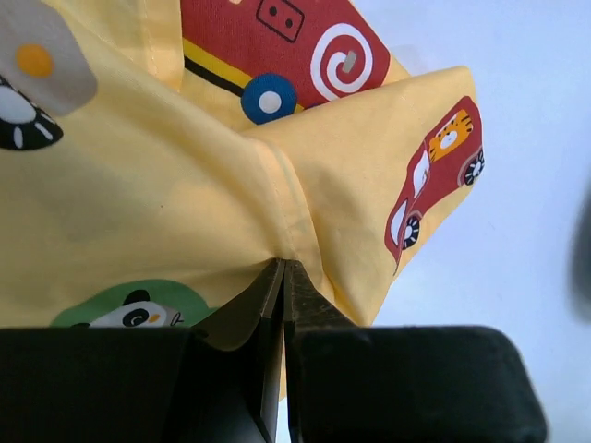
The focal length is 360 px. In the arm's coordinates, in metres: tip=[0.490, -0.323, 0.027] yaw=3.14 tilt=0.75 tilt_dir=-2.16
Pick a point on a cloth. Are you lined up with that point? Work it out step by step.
Cloth: pixel (189, 142)
Going straight down, the gripper lands at: (284, 266)
Gap right in the image ≈ -0.036 m
Gap up in the image ≈ 0.052 m
Image right, in the arm's axes = (cos(yaw), sin(yaw)) = (cos(3.14), sin(3.14)) = (-1.000, 0.002)
Image up, in the arm's axes = (-sin(yaw), cos(yaw)) = (-0.002, -1.000)
Move = gap right · image right + gap up · image up = -0.036 · (-1.000, 0.002) + 0.052 · (-0.002, -1.000) = (0.036, -0.052) m
Goal = tip + move = (0.490, -0.323) + (0.036, -0.052) = (0.526, -0.375) m
Distance to move = √(0.036² + (-0.052)²) = 0.063 m
Lined up (within 0.02 m)? 0.063 ≥ 0.02, so no
